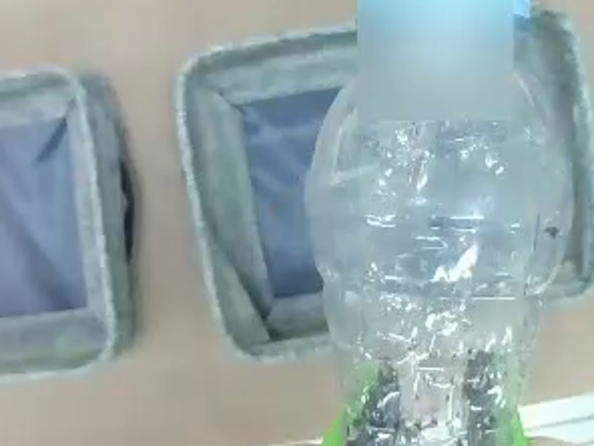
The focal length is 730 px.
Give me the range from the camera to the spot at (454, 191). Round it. 10 cm
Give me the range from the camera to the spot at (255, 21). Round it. 56 cm
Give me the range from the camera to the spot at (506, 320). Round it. 10 cm
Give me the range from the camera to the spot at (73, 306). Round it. 58 cm
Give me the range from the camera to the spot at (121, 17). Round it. 57 cm
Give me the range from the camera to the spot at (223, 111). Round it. 55 cm
